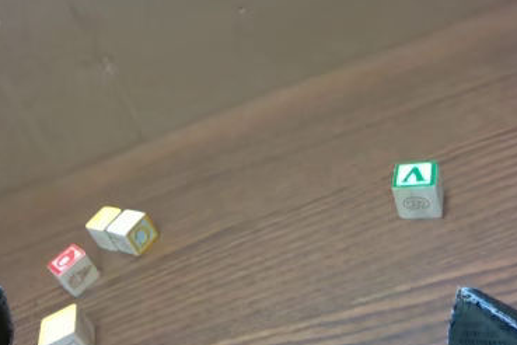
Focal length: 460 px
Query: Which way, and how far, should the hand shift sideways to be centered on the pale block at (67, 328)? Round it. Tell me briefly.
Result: Maybe 5 inches left.
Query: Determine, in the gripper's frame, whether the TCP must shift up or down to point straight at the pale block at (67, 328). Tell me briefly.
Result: It's down.
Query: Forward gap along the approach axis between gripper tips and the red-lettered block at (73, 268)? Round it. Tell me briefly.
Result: 10 inches ahead.
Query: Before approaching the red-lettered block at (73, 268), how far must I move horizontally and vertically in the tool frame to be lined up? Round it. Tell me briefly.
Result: You'd move 6 inches left and 8 inches down.
